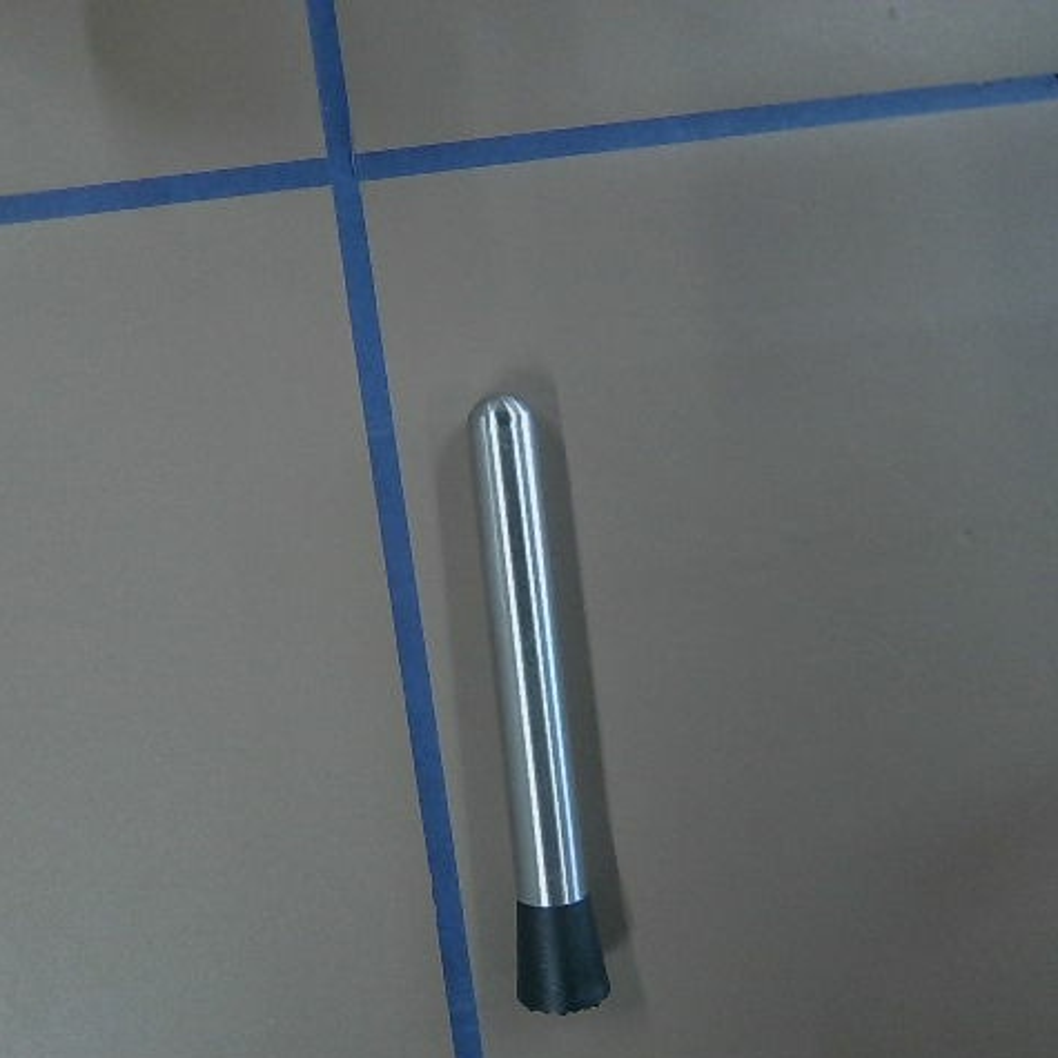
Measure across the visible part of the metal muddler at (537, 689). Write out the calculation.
Actual size: about 20.9 cm
Opposite edges: (513, 398), (565, 1012)
Size in pixels = sqrt((565 - 513)^2 + (1012 - 398)^2) = 616 px
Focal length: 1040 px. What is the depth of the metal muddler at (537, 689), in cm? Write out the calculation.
Distance = focal length * actual size / size in pixels = 1040 * 20.9 / 616 = 35.3 cm
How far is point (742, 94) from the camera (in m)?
0.372
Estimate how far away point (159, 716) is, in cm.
36.2
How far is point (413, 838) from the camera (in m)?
0.368
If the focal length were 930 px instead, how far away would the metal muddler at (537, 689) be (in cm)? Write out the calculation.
Distance = focal length * actual size / size in pixels = 930 * 20.9 / 616 = 31.6 cm
